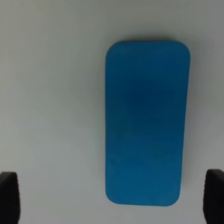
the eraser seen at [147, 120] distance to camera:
7 inches.
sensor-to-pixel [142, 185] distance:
7 inches.
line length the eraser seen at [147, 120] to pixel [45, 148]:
3 inches.
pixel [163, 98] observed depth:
7 inches.
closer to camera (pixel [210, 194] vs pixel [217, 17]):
Pixel [210, 194].
